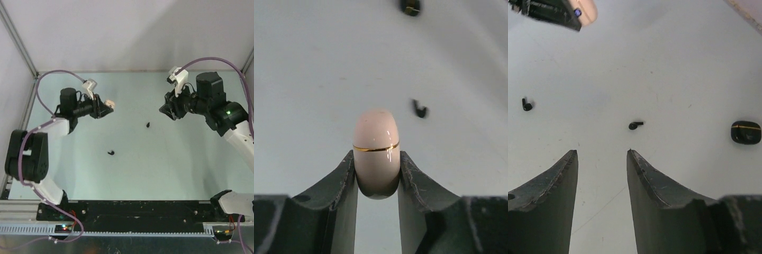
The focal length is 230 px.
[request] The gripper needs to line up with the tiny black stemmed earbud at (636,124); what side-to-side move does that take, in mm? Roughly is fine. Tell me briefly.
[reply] Probably 64 millimeters to the right.
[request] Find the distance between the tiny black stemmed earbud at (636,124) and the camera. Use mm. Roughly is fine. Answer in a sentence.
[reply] I'd say 440 millimeters.
